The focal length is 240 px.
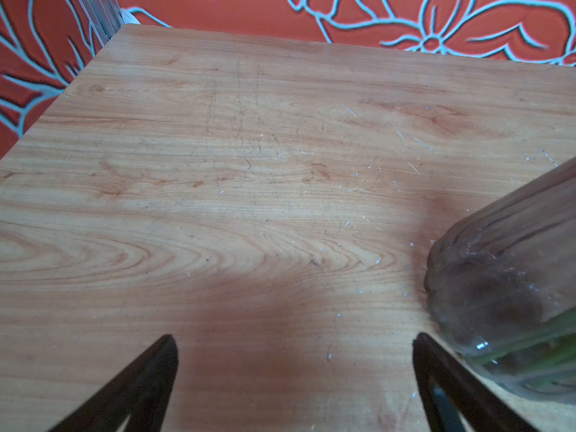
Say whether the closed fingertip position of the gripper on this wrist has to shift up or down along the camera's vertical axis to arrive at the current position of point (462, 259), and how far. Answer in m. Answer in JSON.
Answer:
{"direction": "up", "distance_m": 0.024}

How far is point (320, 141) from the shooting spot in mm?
253

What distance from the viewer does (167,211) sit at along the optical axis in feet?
0.67

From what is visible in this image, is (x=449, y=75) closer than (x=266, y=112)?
No

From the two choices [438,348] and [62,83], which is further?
[62,83]

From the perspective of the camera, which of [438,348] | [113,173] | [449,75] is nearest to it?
[438,348]

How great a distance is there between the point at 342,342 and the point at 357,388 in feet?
0.08

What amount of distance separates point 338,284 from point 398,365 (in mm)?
58

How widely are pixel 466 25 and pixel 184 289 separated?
506 mm

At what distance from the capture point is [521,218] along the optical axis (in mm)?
108

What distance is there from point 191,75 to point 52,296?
259mm

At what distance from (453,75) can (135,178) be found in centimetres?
41.8

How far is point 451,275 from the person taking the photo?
144 mm

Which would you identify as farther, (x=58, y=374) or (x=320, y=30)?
(x=320, y=30)

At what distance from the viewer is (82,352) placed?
0.499ft

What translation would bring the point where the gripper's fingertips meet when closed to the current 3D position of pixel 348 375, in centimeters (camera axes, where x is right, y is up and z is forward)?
(3.6, -4.3, 5.4)

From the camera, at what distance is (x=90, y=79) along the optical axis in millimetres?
288

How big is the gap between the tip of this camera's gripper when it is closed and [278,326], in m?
0.07

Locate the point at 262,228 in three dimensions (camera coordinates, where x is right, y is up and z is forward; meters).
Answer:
(-0.020, -0.009, 0.199)

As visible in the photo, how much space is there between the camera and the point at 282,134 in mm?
256

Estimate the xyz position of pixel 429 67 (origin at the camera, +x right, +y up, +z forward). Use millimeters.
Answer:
(206, 203, 340)

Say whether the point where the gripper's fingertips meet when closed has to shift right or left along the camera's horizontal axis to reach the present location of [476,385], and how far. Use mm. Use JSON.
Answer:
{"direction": "right", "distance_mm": 51}

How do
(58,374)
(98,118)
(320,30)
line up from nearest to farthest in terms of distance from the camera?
(58,374), (98,118), (320,30)

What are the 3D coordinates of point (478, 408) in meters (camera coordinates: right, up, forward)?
(0.049, -0.046, 0.062)

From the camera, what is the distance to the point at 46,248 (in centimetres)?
18.5

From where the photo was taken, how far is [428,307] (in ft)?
0.56

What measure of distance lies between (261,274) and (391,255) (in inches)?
4.04
